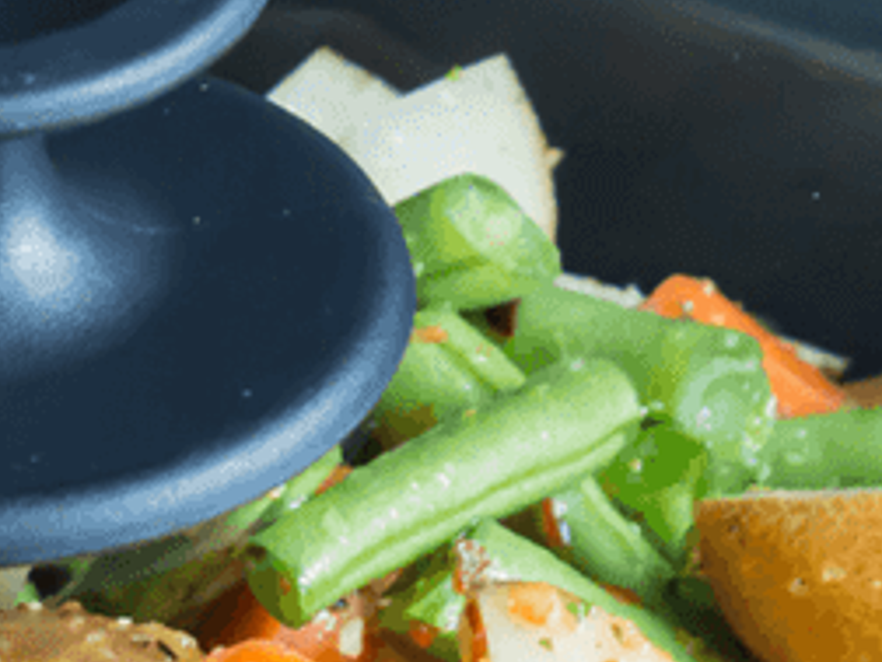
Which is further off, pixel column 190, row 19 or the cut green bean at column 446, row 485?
The cut green bean at column 446, row 485.
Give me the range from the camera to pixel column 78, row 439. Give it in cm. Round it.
22 centimetres.
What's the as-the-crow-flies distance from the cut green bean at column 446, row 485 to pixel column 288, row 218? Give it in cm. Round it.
3 centimetres.
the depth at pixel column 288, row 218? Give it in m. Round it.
0.24 metres.
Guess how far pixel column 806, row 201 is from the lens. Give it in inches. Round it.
13 inches.
